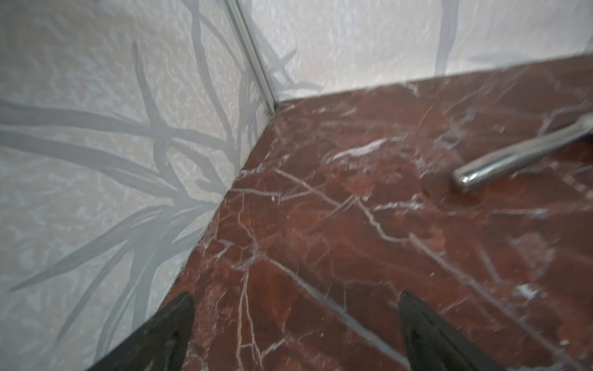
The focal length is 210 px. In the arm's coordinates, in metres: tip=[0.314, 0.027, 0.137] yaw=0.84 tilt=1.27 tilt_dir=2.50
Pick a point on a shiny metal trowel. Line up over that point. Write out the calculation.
Shiny metal trowel: at (505, 160)
Going straight down, the gripper lands at: (338, 354)
Offset right in the image ≈ 0.203 m
Offset up in the image ≈ 0.136 m
Image right, in the arm's axes = (cos(yaw), sin(yaw)) = (cos(0.84), sin(0.84)) = (0.667, 0.745)
Image up, in the arm's axes = (-sin(yaw), cos(yaw)) = (-0.745, 0.667)
Move = offset right * image right + offset up * image up = 0.203 * (0.667, 0.745) + 0.136 * (-0.745, 0.667) = (0.034, 0.242) m
Target = tip + move = (0.314, 0.027) + (0.034, 0.242) = (0.348, 0.269) m
Distance to move = sqrt(0.034^2 + 0.242^2) = 0.244 m
Already lined up (within 0.02 m)? 0.244 >= 0.02, so no
